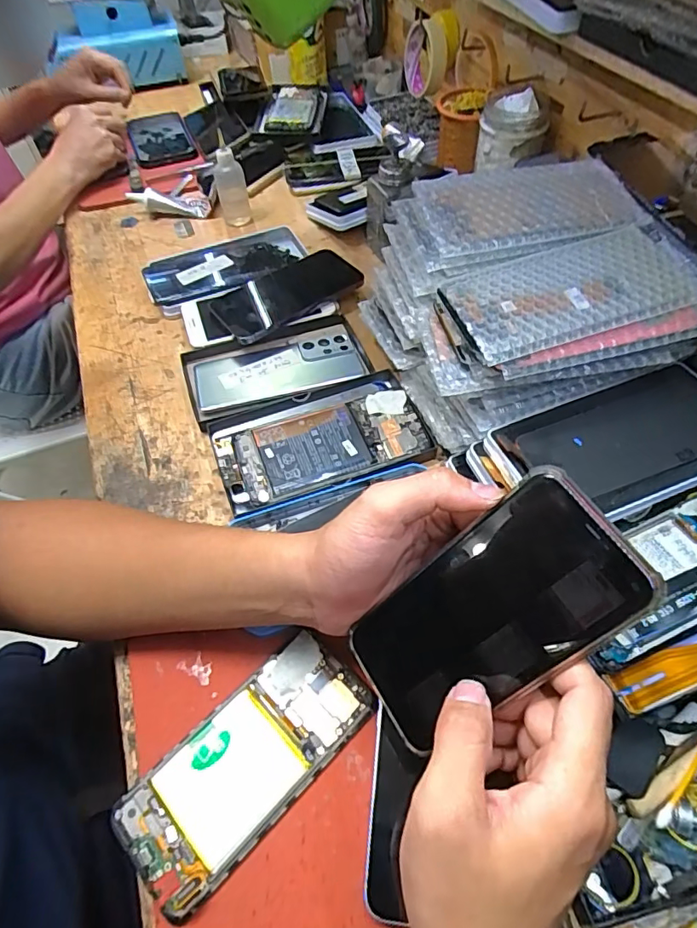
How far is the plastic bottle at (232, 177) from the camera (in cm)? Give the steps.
Opposite edges: (218, 128), (240, 227)
True span across the view ≈ 13.0 cm
Span in the image = sqrt((240 - 218)^2 + (227 - 128)^2) = 101 px
Focal length ≈ 510 px
Depth = focal length * true span / span in the image = 510 * 13.0 / 101 = 65.6 cm
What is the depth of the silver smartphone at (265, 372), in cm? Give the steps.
Opposite edges: (192, 392), (361, 347)
True span across the view ≈ 17.3 cm
Span in the image = sqrt((361 - 192)^2 + (392 - 347)^2) = 175 px
Depth = focal length * true span / span in the image = 510 * 17.3 / 175 = 50.4 cm
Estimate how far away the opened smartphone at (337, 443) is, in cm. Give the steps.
Opposite edges: (219, 473), (418, 410)
True span across the view ≈ 17.7 cm
Span in the image = sqrt((418 - 219)^2 + (473 - 410)^2) = 209 px
Depth = focal length * true span / span in the image = 510 * 17.7 / 209 = 43.2 cm
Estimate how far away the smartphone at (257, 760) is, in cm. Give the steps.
Opposite edges: (346, 665), (137, 874)
True span across the view ≈ 17.8 cm
Span in the image = sqrt((346 - 137)^2 + (874 - 665)^2) = 296 px
Depth = focal length * true span / span in the image = 510 * 17.8 / 296 = 30.7 cm
